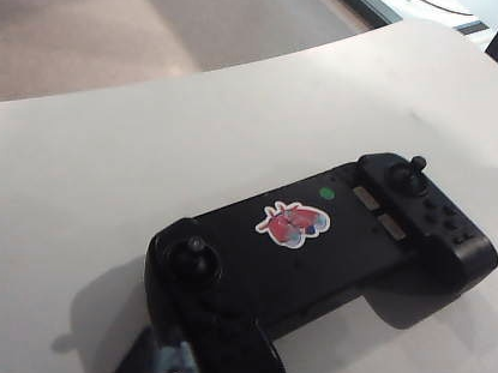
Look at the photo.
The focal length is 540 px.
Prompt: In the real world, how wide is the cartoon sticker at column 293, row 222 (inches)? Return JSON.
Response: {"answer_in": 1.4}

